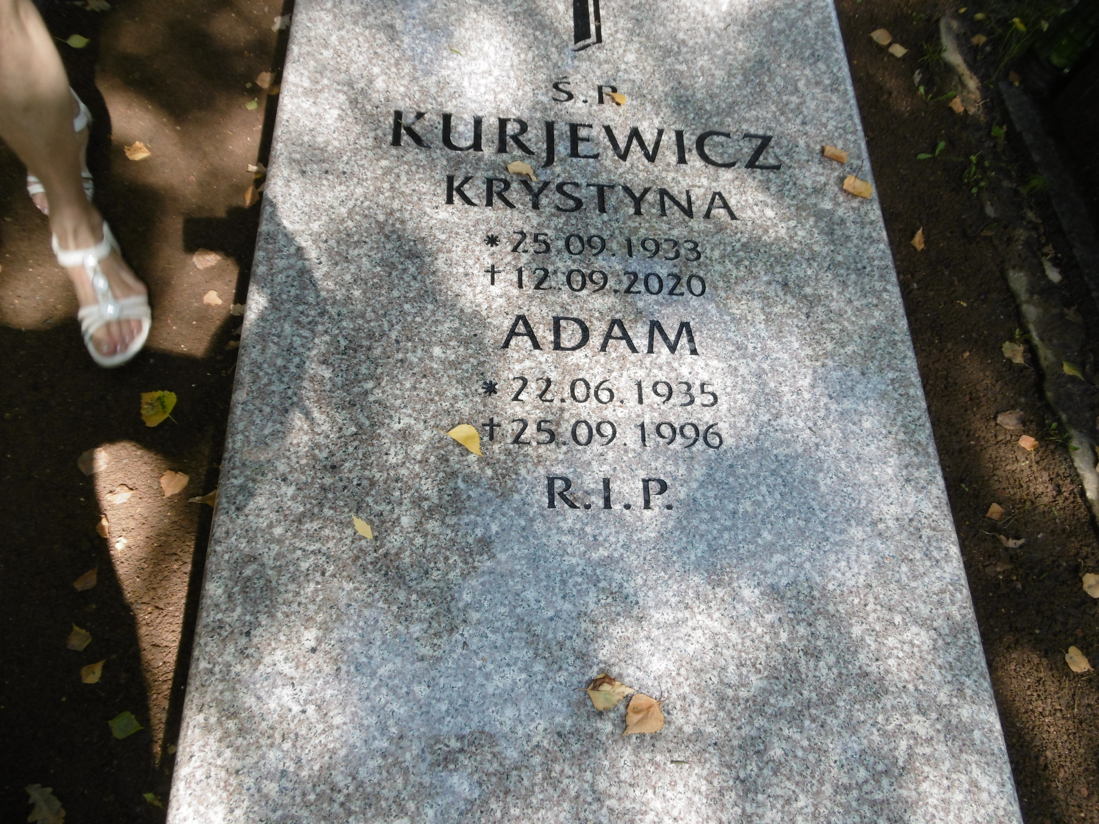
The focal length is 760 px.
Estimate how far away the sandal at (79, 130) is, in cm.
124.0
